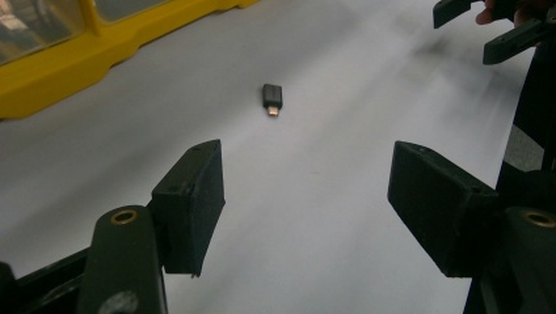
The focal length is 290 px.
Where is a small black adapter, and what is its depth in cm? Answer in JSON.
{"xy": [272, 97], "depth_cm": 21.2}
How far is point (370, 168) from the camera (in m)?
0.221
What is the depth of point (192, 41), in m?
0.226
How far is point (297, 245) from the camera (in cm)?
17.4
